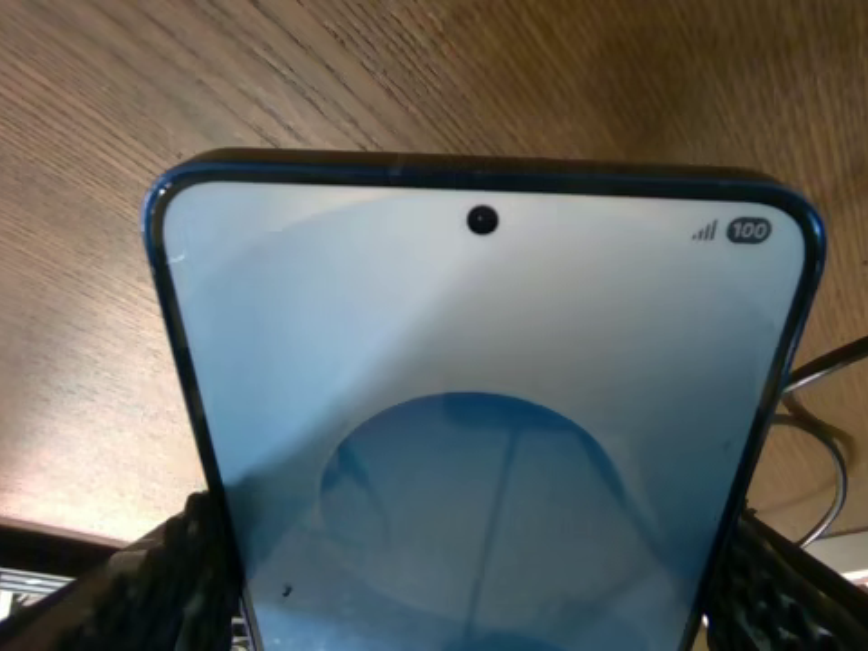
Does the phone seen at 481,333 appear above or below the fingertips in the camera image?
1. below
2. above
2
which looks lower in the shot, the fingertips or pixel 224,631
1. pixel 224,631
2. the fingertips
1
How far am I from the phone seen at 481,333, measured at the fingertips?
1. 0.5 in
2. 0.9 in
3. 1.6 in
3
